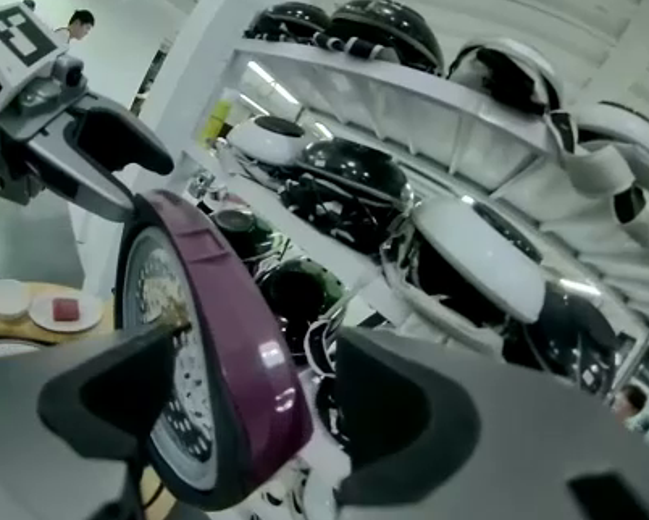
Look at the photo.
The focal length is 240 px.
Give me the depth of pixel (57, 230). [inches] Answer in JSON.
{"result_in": 45.3}
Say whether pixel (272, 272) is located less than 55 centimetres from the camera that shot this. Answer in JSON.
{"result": false}
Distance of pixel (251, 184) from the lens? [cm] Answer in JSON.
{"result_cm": 60.7}
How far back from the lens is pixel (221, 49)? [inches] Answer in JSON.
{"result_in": 23.6}
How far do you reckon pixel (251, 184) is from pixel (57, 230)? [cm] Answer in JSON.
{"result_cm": 188.2}
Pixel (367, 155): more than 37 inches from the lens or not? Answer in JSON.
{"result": false}
